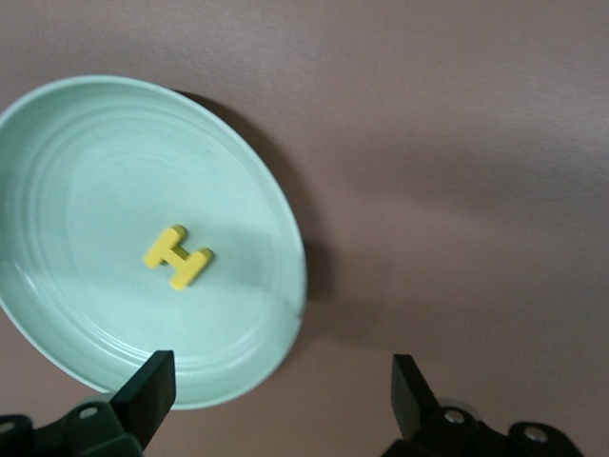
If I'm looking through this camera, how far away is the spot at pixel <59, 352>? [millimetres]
About 239 millimetres.
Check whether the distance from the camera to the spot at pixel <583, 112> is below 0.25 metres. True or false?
true
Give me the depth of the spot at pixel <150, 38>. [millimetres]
About 190 millimetres.
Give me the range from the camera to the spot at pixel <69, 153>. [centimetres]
Close to 21.2 centimetres.
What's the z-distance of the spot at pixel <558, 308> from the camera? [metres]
Roughly 0.203 metres from the viewpoint.
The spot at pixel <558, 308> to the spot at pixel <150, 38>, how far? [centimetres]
I get 26.3 centimetres.
